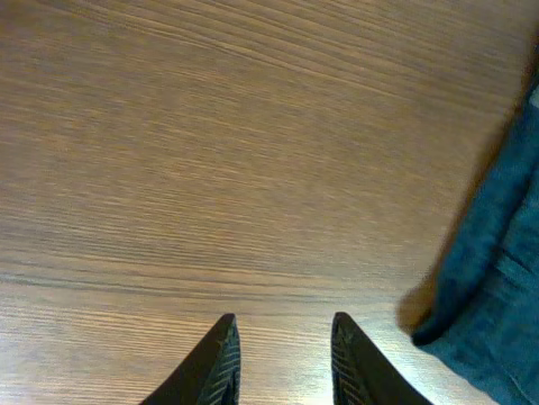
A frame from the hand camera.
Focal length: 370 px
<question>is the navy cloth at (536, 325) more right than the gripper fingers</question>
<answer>Yep</answer>
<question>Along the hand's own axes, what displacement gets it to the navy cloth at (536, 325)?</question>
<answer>8.0 in to the right, then 5.8 in down, then 5.9 in forward</answer>
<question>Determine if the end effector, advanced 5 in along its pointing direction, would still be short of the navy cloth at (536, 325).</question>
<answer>Yep</answer>
